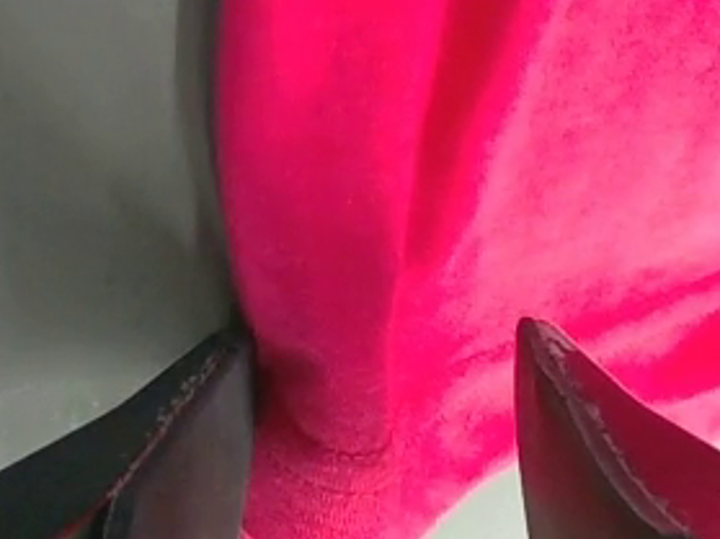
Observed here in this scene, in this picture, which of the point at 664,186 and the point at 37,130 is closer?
the point at 37,130

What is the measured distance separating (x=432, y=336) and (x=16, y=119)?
0.072 m

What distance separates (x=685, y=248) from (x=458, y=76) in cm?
7.4

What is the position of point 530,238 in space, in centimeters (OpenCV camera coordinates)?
(2.7, -0.5, 16.0)

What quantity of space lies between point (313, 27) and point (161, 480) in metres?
0.054

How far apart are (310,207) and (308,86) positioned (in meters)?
0.017

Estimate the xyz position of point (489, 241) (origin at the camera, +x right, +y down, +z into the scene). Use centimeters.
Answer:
(1.9, -0.4, 15.4)

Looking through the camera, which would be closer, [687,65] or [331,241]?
[331,241]

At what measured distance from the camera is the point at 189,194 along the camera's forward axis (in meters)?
0.128

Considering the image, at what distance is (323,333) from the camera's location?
0.142 meters

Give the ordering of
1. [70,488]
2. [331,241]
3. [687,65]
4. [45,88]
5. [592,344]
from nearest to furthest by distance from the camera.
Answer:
[70,488] < [45,88] < [331,241] < [687,65] < [592,344]

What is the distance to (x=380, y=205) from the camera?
0.133 m

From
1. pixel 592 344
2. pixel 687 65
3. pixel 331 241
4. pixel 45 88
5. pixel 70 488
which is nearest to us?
pixel 70 488

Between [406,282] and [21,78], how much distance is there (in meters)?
0.061

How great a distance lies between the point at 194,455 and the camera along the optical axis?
0.368ft

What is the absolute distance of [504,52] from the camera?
130 millimetres

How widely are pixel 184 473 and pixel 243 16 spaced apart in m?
0.051

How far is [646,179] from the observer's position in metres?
0.166

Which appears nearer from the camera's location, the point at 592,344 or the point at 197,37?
the point at 197,37

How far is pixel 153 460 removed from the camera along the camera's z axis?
0.095m

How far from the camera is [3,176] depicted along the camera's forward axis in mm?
114

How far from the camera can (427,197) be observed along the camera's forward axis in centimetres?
14.0

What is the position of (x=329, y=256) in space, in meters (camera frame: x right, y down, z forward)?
(-0.004, -0.002, 0.135)
